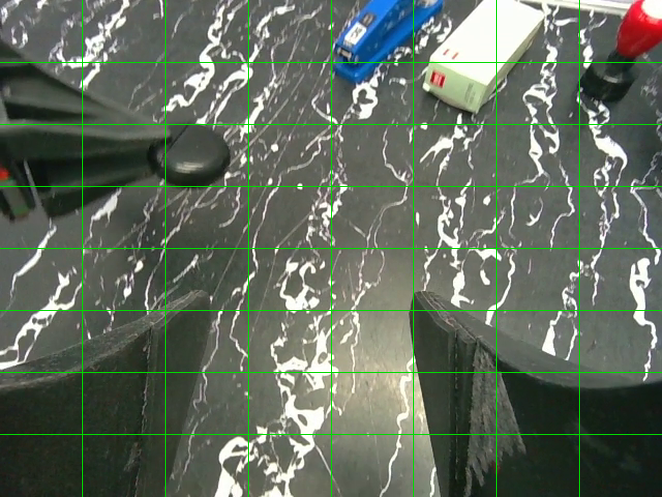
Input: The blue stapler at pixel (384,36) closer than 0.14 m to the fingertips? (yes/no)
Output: No
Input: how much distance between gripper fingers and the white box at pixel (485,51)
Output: 0.309 m
